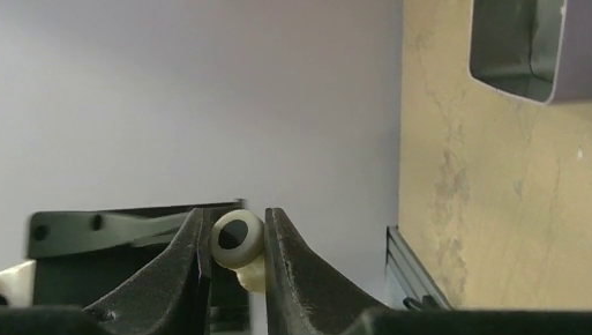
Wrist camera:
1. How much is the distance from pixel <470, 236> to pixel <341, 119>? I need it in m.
About 0.300 m apart.
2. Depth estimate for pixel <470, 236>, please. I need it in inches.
Roughly 20.9 in from the viewpoint.
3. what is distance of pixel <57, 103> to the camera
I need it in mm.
740 mm or so.
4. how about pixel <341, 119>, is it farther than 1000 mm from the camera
No
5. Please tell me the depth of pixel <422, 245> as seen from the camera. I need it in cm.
Approximately 68.2 cm.
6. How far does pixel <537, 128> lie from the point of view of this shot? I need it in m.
That's 0.397 m.
